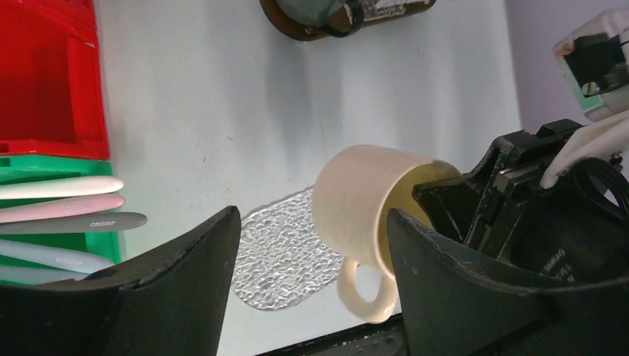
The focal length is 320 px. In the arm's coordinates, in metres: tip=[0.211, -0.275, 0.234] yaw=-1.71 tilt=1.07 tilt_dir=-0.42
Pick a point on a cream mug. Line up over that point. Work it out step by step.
Cream mug: at (370, 176)
Going straight down, the gripper lands at: (223, 221)
Error right in the picture ≈ 0.065 m
Error up in the picture ≈ 0.030 m
Picture right, in the arm's axes = (cos(yaw), sin(yaw)) = (cos(-1.71), sin(-1.71)) = (-0.139, -0.990)
Picture up, in the arm's axes = (-sin(yaw), cos(yaw)) = (0.990, -0.139)
Move = error right × picture right + error up × picture up = 0.065 × (-0.139, -0.990) + 0.030 × (0.990, -0.139) = (0.021, -0.069) m
Goal = tip + move = (0.211, -0.275) + (0.021, -0.069) = (0.232, -0.344) m
Length of the move = √(0.021² + (-0.069)²) = 0.072 m
Already lined up (within 0.02 m)? 0.072 ≥ 0.02, so no
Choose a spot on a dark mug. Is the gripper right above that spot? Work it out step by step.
Dark mug: at (317, 15)
Going straight down, the gripper lands at: (223, 221)
Error right in the picture ≈ 0.084 m
Error up in the picture ≈ 0.231 m
Picture right, in the arm's axes = (cos(yaw), sin(yaw)) = (cos(-1.71), sin(-1.71)) = (-0.139, -0.990)
Picture up, in the arm's axes = (-sin(yaw), cos(yaw)) = (0.990, -0.139)
Move = error right × picture right + error up × picture up = 0.084 × (-0.139, -0.990) + 0.231 × (0.990, -0.139) = (0.217, -0.115) m
Goal = tip + move = (0.211, -0.275) + (0.217, -0.115) = (0.428, -0.390) m
Length of the move = √(0.217² + (-0.115)²) = 0.246 m
Lined up (within 0.02 m)? 0.246 ≥ 0.02, so no
